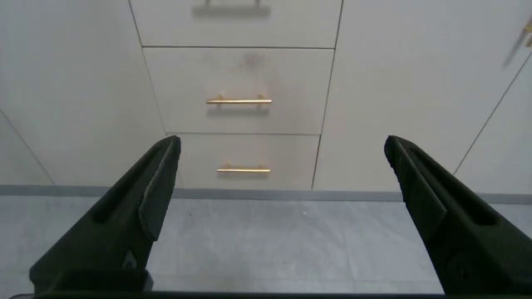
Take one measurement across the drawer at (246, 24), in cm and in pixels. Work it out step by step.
Physical size ≈ 39.8 cm
Edge pixels: (136, 24), (337, 24)
Size in pixels = 337 - 136 = 201 px
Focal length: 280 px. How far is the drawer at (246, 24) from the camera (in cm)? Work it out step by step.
Distance = focal length × physical size / size in pixels = 280 × 39.8 / 201 = 55.4 cm
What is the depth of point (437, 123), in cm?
67.5
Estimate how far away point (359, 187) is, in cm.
84.7
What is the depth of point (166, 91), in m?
0.646
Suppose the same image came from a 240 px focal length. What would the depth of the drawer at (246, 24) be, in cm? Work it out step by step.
Distance = focal length × physical size / size in pixels = 240 × 39.8 / 201 = 47.5 cm
